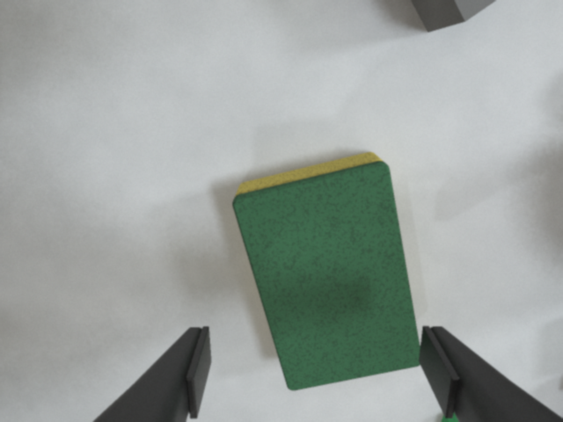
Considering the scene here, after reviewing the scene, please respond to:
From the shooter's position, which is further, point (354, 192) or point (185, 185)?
point (185, 185)

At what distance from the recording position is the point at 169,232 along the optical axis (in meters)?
0.190

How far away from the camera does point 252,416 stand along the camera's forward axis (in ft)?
0.733

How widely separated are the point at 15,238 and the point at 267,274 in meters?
0.121

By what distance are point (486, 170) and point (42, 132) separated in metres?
0.192

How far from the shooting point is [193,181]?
18.2 centimetres

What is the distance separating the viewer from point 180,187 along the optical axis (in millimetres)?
183

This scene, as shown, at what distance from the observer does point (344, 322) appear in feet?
0.573

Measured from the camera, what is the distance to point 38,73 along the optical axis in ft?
0.553

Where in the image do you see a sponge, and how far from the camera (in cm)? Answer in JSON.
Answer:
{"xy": [331, 270], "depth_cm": 16.7}

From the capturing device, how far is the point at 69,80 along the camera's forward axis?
16.9cm

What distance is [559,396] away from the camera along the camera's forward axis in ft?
0.714

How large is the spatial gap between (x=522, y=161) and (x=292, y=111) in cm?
10.2

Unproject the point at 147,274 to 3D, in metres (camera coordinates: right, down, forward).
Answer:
(-0.064, 0.030, 0.197)

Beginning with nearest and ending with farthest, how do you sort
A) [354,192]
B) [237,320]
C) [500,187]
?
[354,192] → [500,187] → [237,320]

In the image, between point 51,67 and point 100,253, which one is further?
point 100,253

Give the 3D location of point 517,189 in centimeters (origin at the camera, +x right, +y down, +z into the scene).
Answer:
(10.4, -1.0, 18.2)

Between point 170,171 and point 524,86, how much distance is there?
0.501 ft
